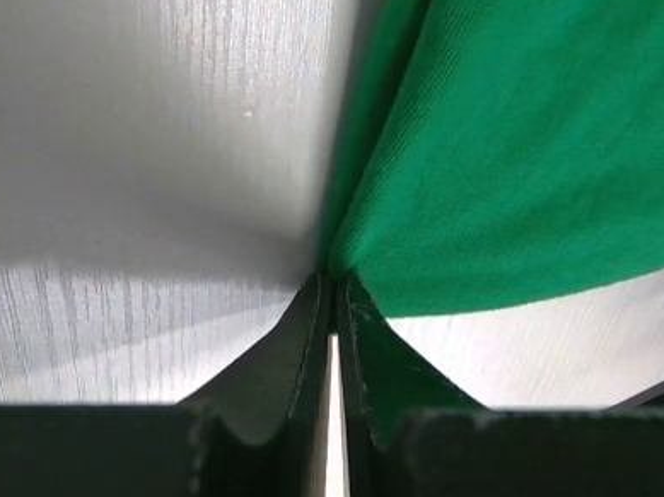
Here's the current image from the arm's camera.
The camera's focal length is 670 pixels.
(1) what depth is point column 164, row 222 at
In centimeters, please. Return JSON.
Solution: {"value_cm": 11.9}
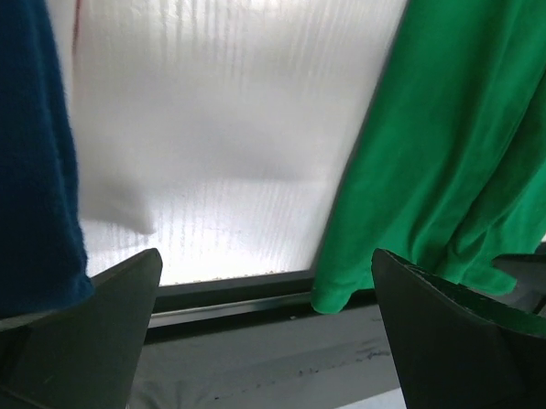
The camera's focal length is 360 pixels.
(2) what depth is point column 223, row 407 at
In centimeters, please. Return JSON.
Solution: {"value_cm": 24.1}
